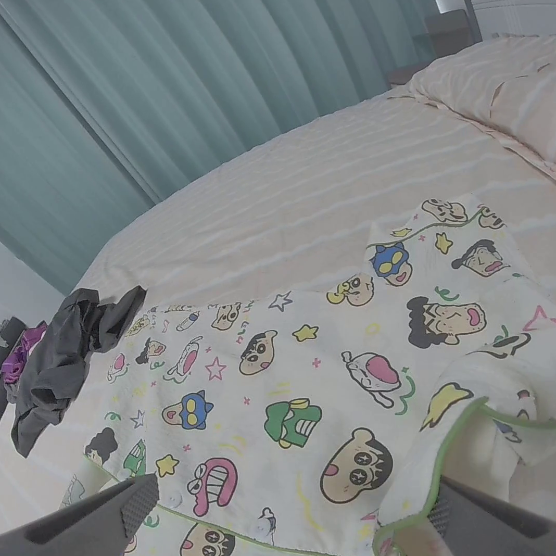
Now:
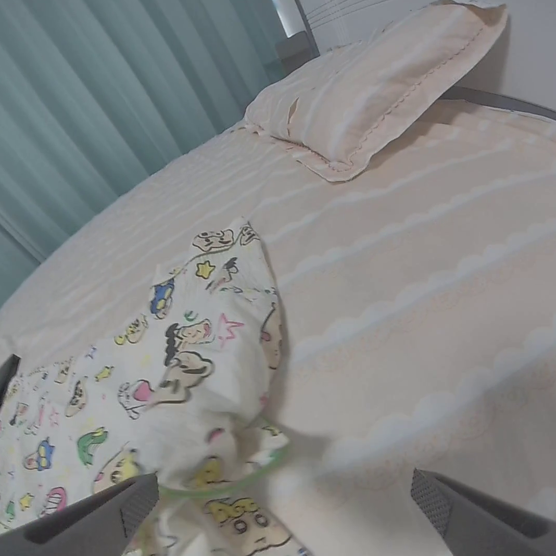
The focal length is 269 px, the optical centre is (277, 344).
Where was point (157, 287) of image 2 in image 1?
[379, 247]
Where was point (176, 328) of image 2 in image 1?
[425, 302]
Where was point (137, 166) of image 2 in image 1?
[269, 121]
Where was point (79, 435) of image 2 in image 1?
[267, 402]
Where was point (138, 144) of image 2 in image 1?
[274, 98]
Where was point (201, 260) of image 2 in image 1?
[438, 230]
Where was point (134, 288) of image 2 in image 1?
[323, 241]
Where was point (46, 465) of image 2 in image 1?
[197, 425]
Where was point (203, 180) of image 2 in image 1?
[380, 143]
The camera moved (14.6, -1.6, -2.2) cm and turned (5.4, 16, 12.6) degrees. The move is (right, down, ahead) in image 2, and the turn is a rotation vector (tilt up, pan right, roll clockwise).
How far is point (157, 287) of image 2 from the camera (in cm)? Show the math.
In image 1: (379, 247)
Lens distortion: too large to triangulate
Depth by eye ≈ 29.4 cm
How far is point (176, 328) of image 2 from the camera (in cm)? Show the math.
In image 1: (425, 302)
Lens distortion: too large to triangulate
Depth by eye ≈ 24.6 cm
